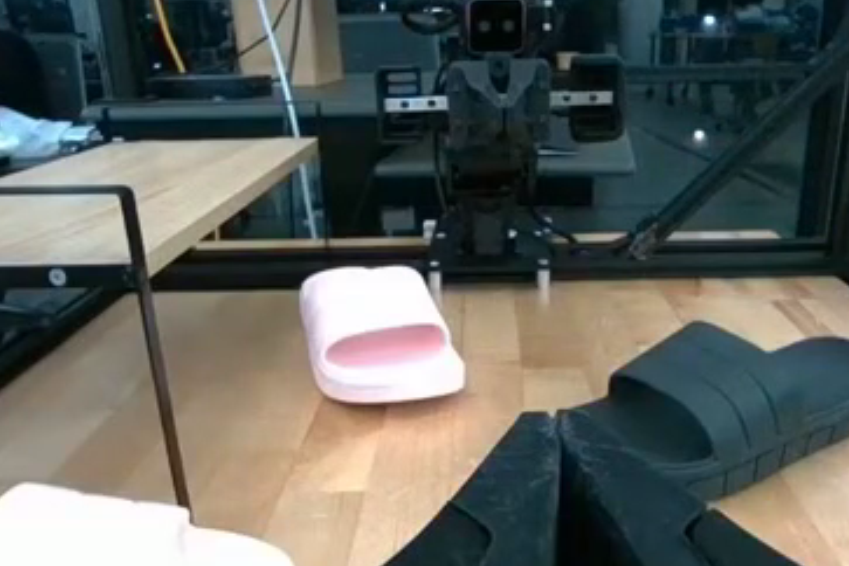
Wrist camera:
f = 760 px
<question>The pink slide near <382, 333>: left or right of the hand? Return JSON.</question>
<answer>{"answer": "left"}</answer>
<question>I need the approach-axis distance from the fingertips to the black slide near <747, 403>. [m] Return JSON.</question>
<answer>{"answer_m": 0.271}</answer>
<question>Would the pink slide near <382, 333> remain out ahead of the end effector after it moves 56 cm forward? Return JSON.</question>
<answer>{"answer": false}</answer>
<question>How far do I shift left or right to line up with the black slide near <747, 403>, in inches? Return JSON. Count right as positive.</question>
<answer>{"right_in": 5.2}</answer>
